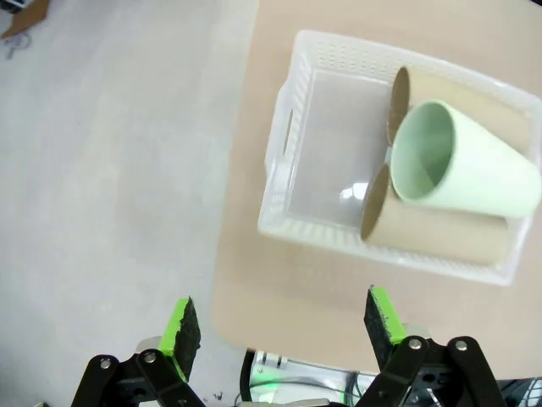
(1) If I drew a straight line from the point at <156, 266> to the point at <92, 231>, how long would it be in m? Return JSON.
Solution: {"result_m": 0.41}
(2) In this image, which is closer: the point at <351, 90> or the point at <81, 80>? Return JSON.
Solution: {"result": "point at <351, 90>"}
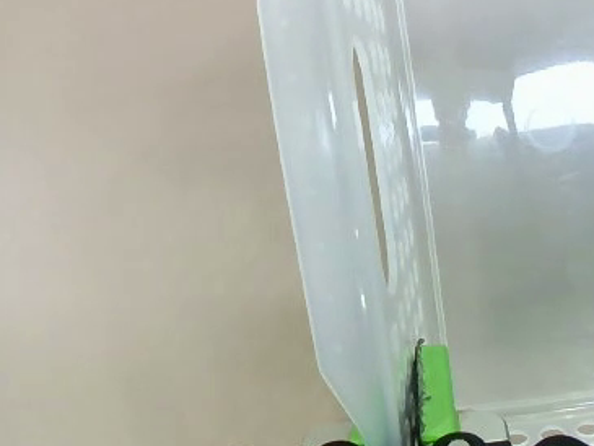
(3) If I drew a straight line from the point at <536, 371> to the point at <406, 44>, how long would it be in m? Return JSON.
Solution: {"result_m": 0.12}
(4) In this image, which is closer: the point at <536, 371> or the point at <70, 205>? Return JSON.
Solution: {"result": "point at <536, 371>"}
